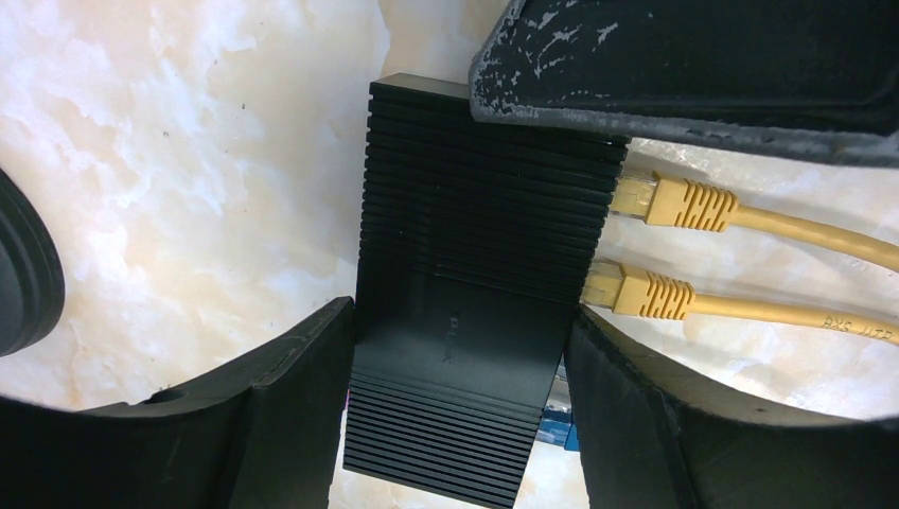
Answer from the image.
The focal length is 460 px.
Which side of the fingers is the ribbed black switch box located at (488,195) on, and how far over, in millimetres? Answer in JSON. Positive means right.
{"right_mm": 8}
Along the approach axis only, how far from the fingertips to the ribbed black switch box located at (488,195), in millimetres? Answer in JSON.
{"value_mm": 6}
